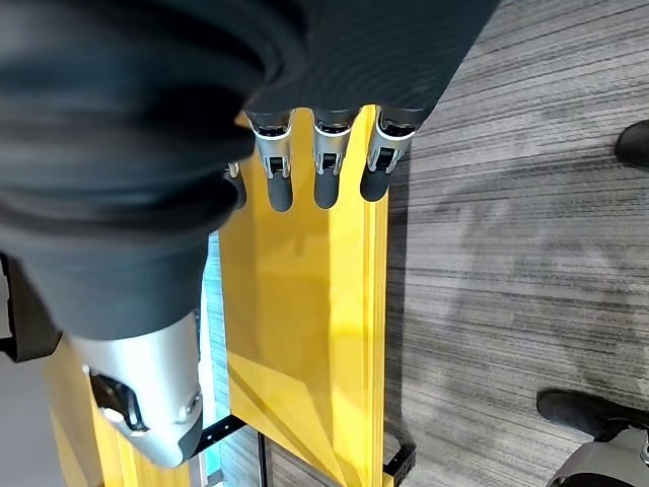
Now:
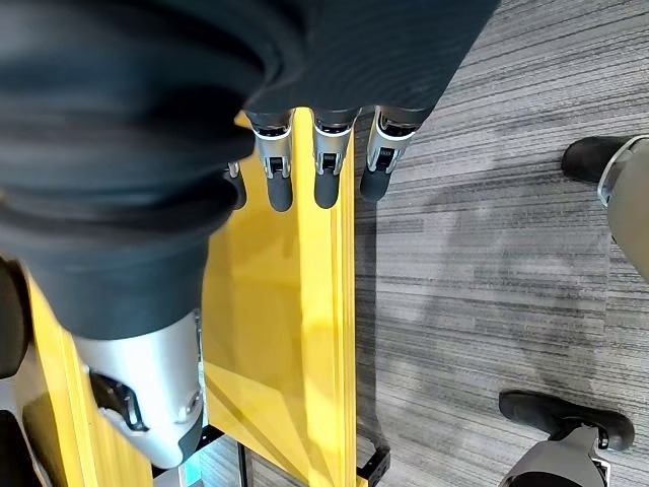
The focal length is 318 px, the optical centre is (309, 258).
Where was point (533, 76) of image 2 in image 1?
[586, 55]
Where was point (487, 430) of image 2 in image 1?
[522, 430]
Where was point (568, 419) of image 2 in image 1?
[614, 420]
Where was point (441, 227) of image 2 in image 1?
[479, 217]
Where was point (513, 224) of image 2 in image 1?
[559, 213]
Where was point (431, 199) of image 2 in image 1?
[469, 187]
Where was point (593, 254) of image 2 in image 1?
[647, 245]
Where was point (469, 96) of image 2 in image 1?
[513, 78]
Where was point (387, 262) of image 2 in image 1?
[418, 253]
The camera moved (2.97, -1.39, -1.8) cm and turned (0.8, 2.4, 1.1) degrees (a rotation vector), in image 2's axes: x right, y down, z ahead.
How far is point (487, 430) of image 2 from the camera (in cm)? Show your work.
In image 1: (522, 430)
Lens distortion: small
Corrected for the turn = (522, 430) rotated by (-0.8, -2.4, -1.1) degrees = (508, 427)
Parallax in x = 508 - 487 = 21 px
Pixels from centre = 508 - 309 = 199 px
Depth = (focal length * move right - pixels from centre * move ahead) / parallax = (318 * 2.97 - 199 * (-1.8)) / 21 = (944.46 - (-358.2)) / 21 = 1302.66 / 21 = 62.0 cm
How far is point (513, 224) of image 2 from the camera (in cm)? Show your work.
In image 1: (559, 213)
Lens distortion: small
Corrected for the turn = (559, 213) rotated by (-0.8, -2.4, -1.1) degrees = (537, 214)
Parallax in x = 537 - 513 = 24 px
Pixels from centre = 537 - 309 = 228 px
Depth = (focal length * move right - pixels from centre * move ahead) / parallax = (318 * 2.97 - 228 * (-1.8)) / 24 = (944.46 - (-410.4)) / 24 = 1354.86 / 24 = 56.5 cm
